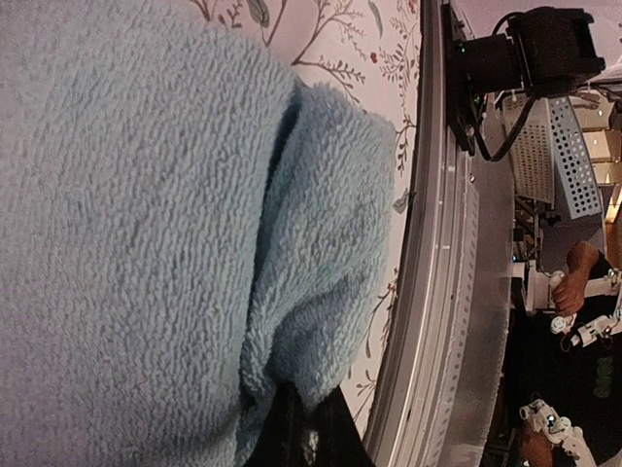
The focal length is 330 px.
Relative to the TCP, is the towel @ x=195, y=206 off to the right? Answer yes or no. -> no
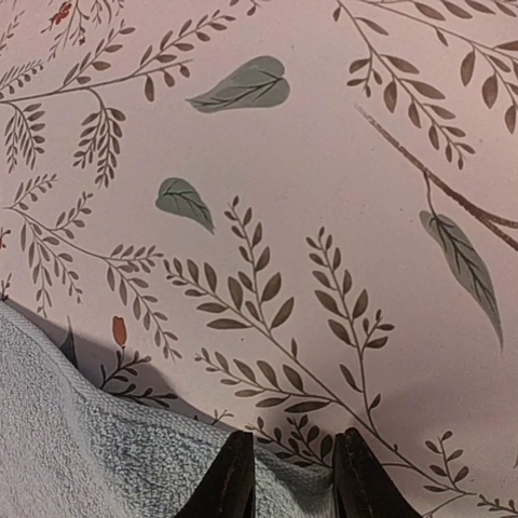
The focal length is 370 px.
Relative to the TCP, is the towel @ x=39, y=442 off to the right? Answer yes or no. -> no
